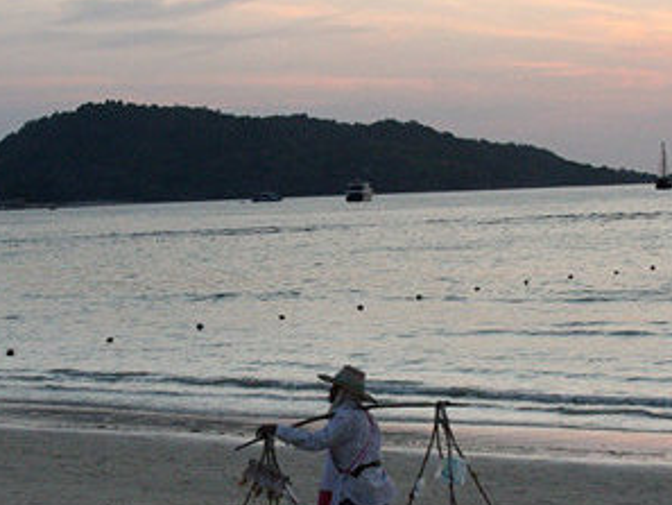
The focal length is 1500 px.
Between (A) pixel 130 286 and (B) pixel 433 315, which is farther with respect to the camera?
(A) pixel 130 286

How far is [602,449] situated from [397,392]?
8558 mm

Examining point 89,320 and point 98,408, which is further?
point 89,320

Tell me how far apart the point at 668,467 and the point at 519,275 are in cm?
5599

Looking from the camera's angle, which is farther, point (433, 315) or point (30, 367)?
point (433, 315)

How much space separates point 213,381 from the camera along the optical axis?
30.5 m

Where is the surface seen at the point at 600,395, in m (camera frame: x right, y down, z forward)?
(4.62, 2.49, 26.25)

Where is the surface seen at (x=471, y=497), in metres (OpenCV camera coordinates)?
(1.32, 2.38, 14.57)

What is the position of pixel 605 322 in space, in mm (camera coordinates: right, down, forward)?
(7698, 2017, 43097)

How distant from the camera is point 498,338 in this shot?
39765 mm

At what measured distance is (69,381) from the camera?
30.9m

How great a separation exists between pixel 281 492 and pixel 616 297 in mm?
46934

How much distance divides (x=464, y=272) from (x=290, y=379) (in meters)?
45.6

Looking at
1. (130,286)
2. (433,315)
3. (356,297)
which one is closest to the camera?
(433,315)

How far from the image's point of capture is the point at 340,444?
8278 millimetres

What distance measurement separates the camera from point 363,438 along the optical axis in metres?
8.28

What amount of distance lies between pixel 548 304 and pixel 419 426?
3108 cm

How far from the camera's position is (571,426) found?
21.5 m

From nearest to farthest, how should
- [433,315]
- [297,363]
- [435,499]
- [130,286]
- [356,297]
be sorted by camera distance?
1. [435,499]
2. [297,363]
3. [433,315]
4. [356,297]
5. [130,286]

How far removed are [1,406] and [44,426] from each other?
3.90m

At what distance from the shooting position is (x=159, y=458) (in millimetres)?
17357

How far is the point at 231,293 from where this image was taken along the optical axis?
64.5 metres

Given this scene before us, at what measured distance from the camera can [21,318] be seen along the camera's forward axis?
53.7 m
